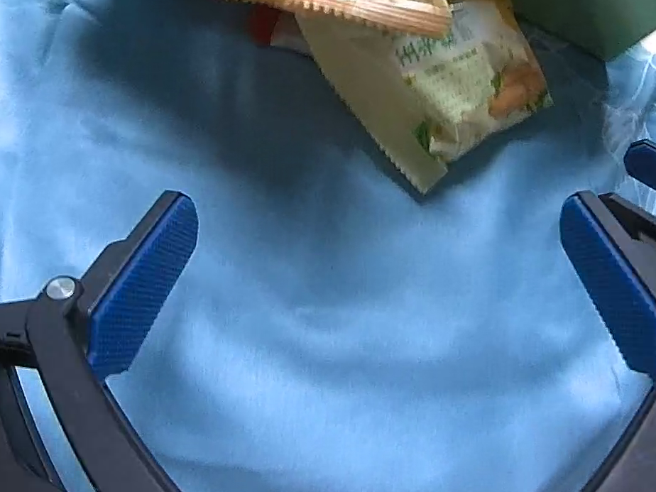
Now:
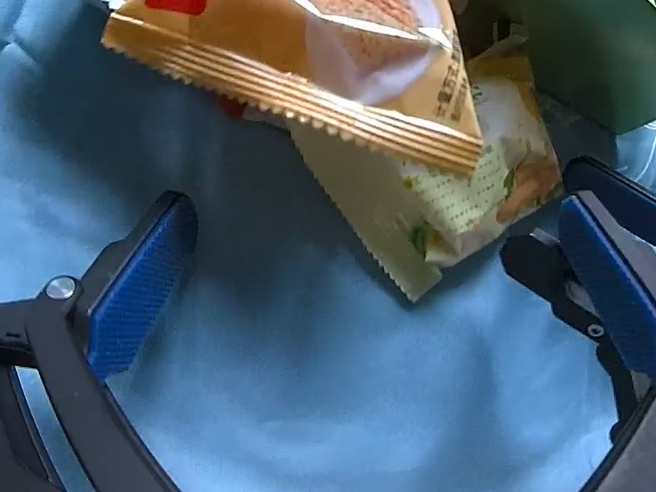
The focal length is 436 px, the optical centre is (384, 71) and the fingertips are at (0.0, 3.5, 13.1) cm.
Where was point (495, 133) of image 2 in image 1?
[477, 38]
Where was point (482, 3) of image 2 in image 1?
out of view
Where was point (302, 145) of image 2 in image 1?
[321, 60]
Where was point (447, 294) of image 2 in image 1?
[454, 189]
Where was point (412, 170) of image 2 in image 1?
[410, 68]
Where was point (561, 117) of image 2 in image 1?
[548, 45]
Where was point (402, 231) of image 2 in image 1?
[409, 128]
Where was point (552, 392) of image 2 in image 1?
[565, 292]
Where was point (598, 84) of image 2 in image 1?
[581, 15]
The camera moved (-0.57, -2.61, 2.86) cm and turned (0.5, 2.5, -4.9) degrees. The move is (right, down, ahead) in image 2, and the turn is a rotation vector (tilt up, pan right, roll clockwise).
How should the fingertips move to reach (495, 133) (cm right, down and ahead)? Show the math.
In image 1: (477, 38)
Lens distortion: small
Corrected for the turn = (477, 38) rotated by (-0.5, -2.5, 4.9) degrees = (460, 49)
Disparity in y = 49 - 133 = -84 px
Pixels from centre = 49 - 71 = -22 px
Depth = (focal length · move down - pixels from centre · move ahead) / disparity = (436 · (-2.61) - (-22) · 2.86) / (-84) = (-1137.96 - (-62.92)) / (-84) = -1075.04 / (-84) = 12.8 cm
Right of the camera = (x - centre x) · depth / focal length = (495 - 384) · 12.8 / 436 = 3.3 cm
Down from the camera = (y - centre y) · depth / focal length = (133 - 71) · 12.8 / 436 = 1.8 cm
Offset = (right, down, depth) - fingertips = (3.3, 1.8, 12.8) - (0.0, 3.5, 13.1) = (3.3, -1.7, -0.3) cm
Between the fingers? maybe
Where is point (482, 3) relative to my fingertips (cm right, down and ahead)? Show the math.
In image 1: out of view, so can't triangulate
Depth ≈ 15.6 cm
Right of the camera = (x - centre x) · depth / focal length = (482 - 384) · 15.6 / 436 = 3.5 cm
Down from the camera = (y - centre y) · depth / focal length = (3 - 71) · 15.6 / 436 = -2.4 cm
Offset = (right, down, depth) - fingertips = (3.5, -2.4, 15.6) - (0.0, 3.5, 13.1) = (3.5, -5.9, 2.5) cm
Between the fingers? no
